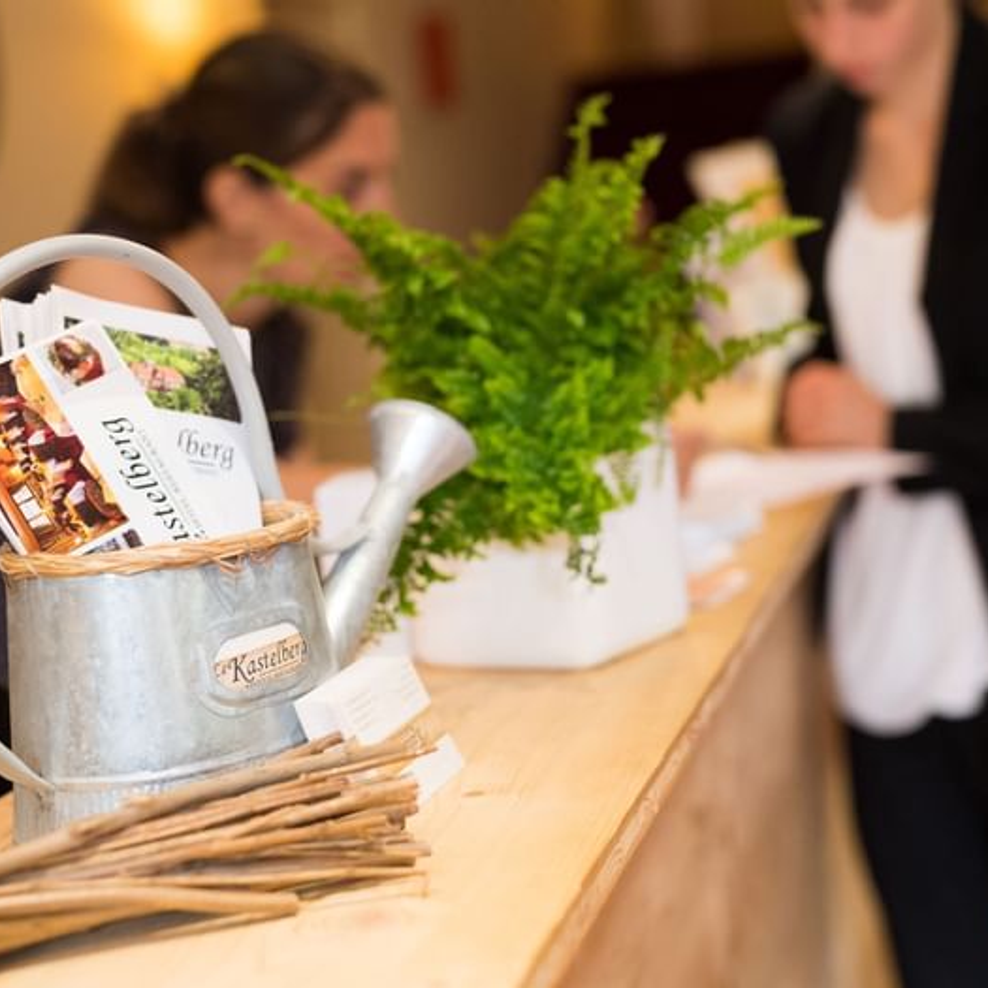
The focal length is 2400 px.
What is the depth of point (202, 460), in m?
1.59
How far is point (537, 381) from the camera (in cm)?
188.0
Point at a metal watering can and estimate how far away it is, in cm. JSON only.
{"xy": [151, 625], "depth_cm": 150.0}
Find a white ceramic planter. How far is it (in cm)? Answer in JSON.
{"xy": [544, 589], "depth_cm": 196.1}
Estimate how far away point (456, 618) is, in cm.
198.6
